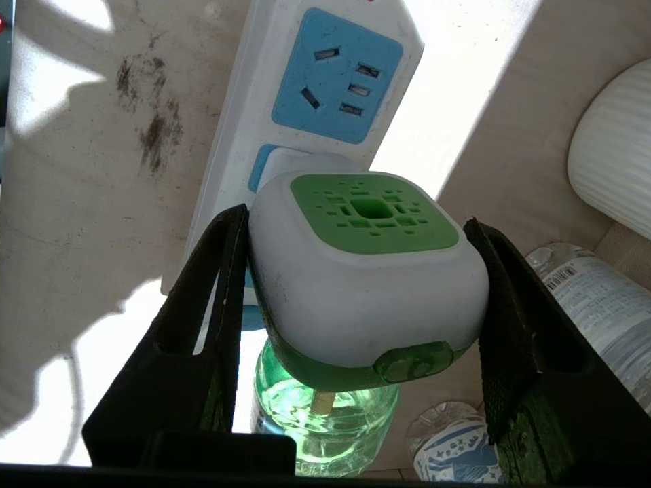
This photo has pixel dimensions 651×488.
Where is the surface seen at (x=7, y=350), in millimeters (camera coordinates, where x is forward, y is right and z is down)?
(227, -167, 56)

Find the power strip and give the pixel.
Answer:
[267, 170]

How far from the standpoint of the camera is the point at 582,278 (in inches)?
10.58

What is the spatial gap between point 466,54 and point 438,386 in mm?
252

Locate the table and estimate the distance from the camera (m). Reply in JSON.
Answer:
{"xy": [91, 203], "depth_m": 0.196}

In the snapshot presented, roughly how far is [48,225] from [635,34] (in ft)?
1.042

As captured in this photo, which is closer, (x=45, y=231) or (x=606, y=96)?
(x=45, y=231)

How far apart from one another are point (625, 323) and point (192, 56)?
0.257 m

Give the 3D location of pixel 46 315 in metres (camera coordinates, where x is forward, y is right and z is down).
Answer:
(0.219, -0.141, 0.037)

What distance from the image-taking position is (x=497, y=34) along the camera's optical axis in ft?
0.699

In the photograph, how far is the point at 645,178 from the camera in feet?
0.727

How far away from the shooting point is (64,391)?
0.246m

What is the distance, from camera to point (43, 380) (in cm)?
23.9

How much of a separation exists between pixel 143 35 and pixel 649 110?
0.242 m

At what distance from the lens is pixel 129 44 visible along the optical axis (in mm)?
168

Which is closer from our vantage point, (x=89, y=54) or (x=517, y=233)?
(x=89, y=54)

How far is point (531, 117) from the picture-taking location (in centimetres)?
24.7

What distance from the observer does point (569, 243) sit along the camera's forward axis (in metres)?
0.310
